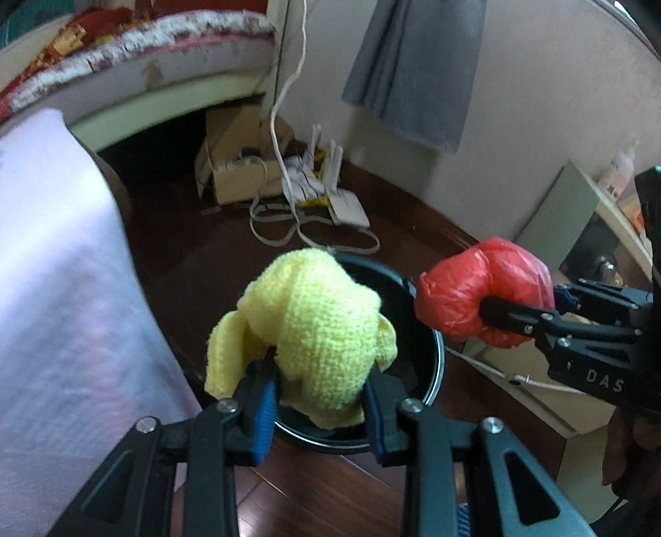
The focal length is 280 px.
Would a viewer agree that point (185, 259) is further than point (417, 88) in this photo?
Yes

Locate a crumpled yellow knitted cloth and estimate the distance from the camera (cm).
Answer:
[314,330], 8.7 cm

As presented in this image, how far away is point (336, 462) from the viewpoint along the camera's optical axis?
0.394 metres

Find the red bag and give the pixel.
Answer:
[484, 294]

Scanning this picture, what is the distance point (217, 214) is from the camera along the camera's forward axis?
28.68 inches

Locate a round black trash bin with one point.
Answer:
(435, 361)

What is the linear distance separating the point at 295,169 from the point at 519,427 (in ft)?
3.231

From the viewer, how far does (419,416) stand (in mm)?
69

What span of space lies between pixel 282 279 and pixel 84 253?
0.302 feet

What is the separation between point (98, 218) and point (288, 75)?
95.1 cm

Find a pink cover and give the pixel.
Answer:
[49, 294]

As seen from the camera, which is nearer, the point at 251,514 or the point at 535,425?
the point at 251,514

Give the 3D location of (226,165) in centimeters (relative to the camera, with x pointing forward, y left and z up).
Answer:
(82.8, 34.4, 35.1)

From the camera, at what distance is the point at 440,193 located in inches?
30.08

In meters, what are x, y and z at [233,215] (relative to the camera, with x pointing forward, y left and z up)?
(0.734, 0.271, 0.153)

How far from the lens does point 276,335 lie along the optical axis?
0.099m

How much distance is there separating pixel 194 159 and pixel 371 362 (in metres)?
1.046

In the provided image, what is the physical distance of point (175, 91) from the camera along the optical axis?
1.741 ft

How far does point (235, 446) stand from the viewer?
0.061 metres

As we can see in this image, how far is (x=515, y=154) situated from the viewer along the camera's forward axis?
55.2cm
